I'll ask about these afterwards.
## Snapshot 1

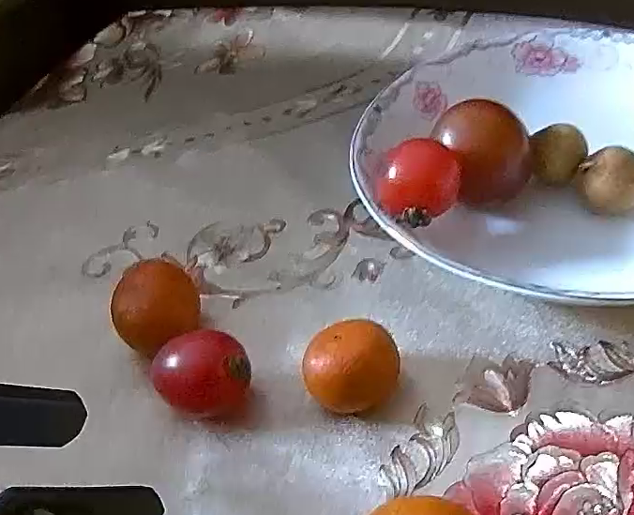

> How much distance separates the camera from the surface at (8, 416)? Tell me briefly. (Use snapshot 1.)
184 mm.
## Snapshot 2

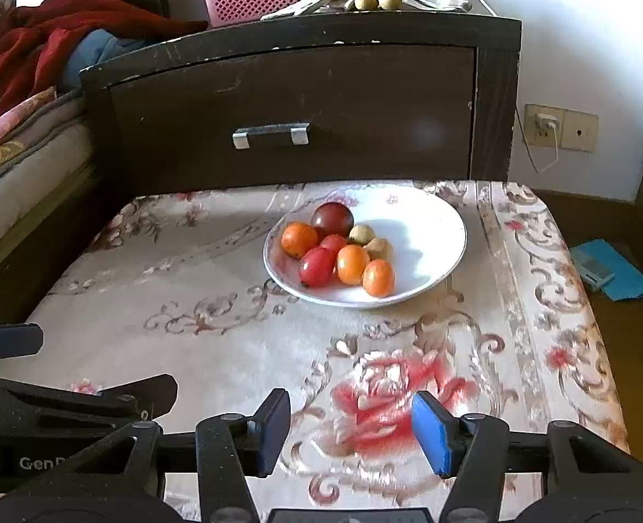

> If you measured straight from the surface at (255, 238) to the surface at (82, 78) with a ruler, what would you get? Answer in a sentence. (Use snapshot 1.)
The distance is about 240 mm.
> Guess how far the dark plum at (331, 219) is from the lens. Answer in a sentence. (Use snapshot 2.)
The camera is 380 mm from the dark plum at (331, 219).
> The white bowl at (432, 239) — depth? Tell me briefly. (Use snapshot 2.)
Maybe 372 mm.
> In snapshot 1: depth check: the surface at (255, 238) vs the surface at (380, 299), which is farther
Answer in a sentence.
The surface at (255, 238) is further.
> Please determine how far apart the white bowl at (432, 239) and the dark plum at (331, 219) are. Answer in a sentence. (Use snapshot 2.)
That's roughly 96 mm.
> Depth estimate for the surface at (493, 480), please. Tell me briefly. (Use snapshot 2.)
62 mm from the camera.
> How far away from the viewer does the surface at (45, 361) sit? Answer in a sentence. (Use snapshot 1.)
It's about 273 mm away.
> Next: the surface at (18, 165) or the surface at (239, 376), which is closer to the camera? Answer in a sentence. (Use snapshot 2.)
The surface at (239, 376) is the nearer one.
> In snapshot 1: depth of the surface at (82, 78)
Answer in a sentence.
The depth is 456 mm.
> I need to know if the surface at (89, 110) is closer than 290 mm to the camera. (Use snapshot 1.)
Nope.
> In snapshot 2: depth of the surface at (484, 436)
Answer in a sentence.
It's roughly 80 mm from the lens.
